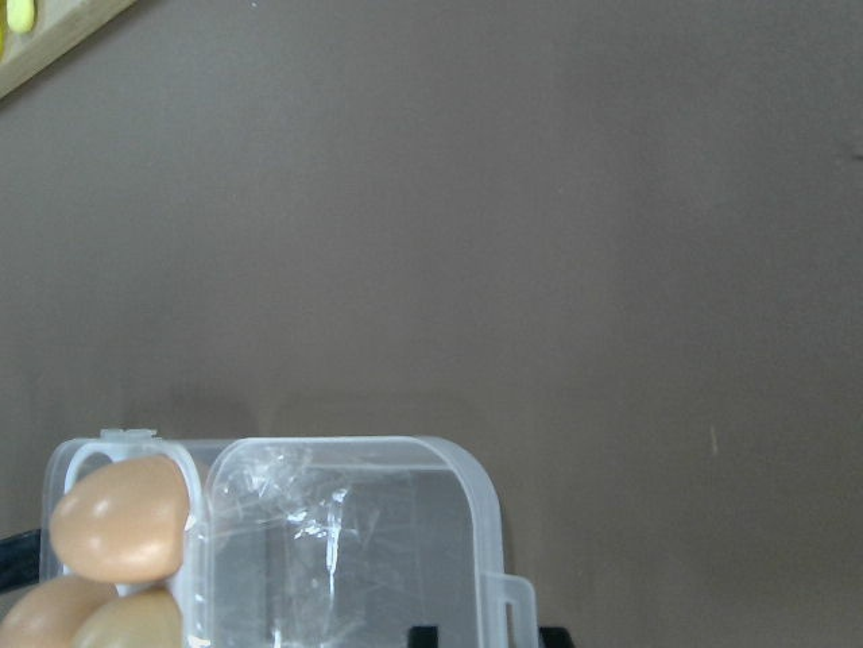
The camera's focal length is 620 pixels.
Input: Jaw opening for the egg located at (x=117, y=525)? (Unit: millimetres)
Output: 45
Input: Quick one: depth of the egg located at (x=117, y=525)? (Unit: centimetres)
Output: 20.7
